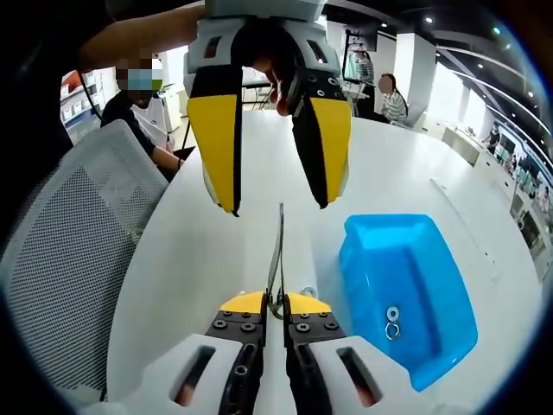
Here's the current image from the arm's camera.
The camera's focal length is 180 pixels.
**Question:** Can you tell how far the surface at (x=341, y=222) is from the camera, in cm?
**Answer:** 22.6

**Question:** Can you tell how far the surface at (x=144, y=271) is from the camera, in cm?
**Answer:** 16.3

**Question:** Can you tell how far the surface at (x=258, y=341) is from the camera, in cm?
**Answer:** 6.0

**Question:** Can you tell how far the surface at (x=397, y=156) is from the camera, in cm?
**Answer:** 39.5

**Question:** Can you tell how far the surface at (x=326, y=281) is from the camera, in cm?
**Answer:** 16.9

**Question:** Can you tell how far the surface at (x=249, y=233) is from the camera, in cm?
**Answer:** 21.0

